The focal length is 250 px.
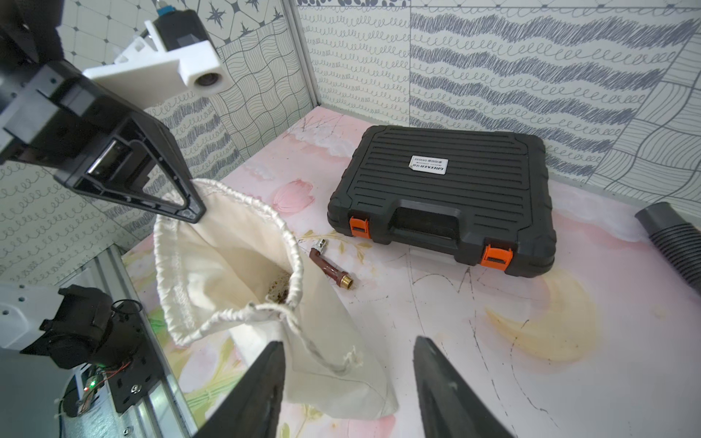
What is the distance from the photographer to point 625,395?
297 mm

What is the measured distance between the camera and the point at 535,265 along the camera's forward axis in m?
0.36

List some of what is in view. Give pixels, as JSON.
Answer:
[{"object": "thin white cord", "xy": [317, 355]}]

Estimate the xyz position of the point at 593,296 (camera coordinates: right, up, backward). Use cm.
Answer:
(36.7, -11.5, -36.5)

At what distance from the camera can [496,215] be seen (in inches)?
15.28

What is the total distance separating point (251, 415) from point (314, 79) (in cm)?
93.7

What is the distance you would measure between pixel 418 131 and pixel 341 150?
227 millimetres

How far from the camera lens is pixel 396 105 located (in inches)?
27.46

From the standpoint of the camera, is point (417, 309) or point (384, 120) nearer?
point (417, 309)

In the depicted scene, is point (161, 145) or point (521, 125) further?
point (521, 125)

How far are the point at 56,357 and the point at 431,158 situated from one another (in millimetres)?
661

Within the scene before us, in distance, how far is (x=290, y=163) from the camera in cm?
70.1

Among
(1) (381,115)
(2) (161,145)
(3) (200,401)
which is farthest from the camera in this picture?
(1) (381,115)

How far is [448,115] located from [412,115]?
10.2 centimetres

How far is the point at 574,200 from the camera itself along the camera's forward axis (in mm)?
466

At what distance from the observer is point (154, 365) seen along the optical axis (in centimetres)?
41.7

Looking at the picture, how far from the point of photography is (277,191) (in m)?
0.64

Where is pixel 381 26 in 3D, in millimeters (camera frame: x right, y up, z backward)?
(81, 416, -582)
